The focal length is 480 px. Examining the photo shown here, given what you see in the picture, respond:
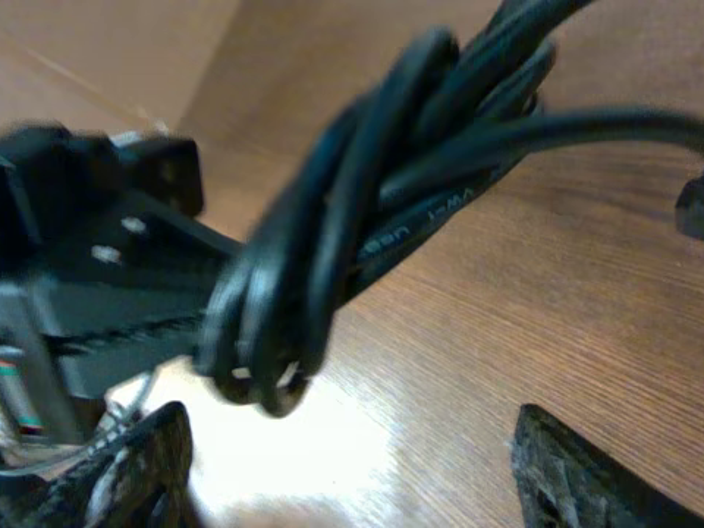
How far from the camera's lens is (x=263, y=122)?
578mm

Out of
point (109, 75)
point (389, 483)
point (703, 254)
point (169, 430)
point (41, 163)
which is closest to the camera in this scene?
point (169, 430)

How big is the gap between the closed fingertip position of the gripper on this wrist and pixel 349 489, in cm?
21.8

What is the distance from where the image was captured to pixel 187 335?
15.5 cm

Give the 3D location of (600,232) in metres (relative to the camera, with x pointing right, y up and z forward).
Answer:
(0.124, 0.016, 0.236)

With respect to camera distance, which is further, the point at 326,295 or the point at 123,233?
the point at 123,233

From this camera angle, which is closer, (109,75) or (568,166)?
(568,166)

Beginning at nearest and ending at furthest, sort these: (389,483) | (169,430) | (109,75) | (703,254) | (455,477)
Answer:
(169,430) → (703,254) → (455,477) → (389,483) → (109,75)

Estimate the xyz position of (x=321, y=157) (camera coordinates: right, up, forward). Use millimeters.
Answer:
(-6, 20, 88)

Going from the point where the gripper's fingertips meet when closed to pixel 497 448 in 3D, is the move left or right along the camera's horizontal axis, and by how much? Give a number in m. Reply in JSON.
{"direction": "right", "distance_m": 0.072}

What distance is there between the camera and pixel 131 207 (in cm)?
17.5

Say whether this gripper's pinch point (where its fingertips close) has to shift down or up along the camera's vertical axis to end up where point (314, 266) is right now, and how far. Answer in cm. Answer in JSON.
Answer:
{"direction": "up", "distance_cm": 3.4}

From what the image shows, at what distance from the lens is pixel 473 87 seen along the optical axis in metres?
0.091

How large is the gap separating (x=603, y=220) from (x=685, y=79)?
0.263ft

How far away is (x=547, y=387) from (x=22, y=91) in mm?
805

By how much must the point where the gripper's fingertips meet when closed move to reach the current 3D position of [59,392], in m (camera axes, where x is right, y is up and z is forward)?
(-0.094, -0.007, 0.057)

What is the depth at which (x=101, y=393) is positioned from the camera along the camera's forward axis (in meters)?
0.156

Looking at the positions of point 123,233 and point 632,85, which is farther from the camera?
point 632,85

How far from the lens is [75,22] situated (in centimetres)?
70.8

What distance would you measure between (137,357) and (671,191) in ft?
0.775

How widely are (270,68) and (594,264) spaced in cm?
52.6

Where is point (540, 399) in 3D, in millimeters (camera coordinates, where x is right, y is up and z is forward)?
(90, -65, 228)

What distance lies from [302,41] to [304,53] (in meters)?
0.028

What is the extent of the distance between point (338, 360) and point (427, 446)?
96mm

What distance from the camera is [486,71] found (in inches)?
3.60

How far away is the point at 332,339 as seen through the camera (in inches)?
13.67

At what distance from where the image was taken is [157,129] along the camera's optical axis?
0.825m
